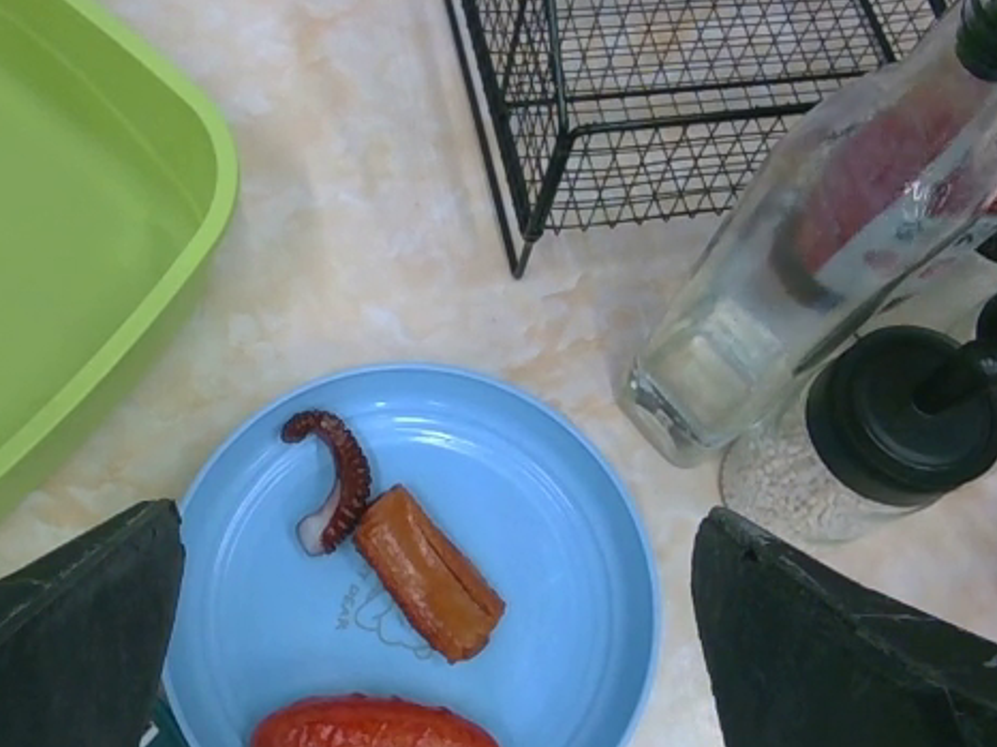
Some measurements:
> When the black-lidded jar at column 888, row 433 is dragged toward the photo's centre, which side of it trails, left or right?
right
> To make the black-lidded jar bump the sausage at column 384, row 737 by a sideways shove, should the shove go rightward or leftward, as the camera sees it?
leftward
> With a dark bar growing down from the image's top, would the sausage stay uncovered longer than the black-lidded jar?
yes
